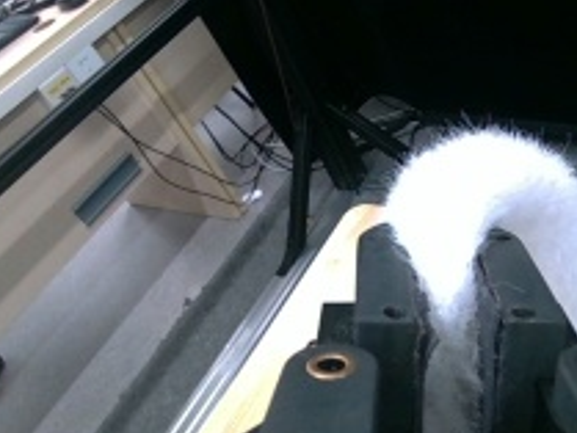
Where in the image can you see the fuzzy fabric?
(506, 208)

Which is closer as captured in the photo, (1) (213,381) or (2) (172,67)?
(1) (213,381)

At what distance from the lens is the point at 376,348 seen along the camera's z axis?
0.078 metres

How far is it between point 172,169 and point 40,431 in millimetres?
788

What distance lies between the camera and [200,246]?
1.894 metres

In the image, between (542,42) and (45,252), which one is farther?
(45,252)

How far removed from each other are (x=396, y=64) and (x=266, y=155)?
2.042 feet

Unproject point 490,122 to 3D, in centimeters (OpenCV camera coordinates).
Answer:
(55.3, -25.8, 159.3)

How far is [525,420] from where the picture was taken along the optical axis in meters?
0.077

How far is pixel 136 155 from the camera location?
164.9 cm

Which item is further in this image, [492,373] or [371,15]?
[371,15]

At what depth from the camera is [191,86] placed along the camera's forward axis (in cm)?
177.3

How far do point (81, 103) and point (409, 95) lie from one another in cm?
90.6

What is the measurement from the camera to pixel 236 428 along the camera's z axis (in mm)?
605

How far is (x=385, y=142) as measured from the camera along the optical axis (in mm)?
1583

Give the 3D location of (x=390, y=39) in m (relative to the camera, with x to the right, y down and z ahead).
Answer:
(0.273, -0.467, 1.578)

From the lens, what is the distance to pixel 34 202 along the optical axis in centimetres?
146.7

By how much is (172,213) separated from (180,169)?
0.297 meters
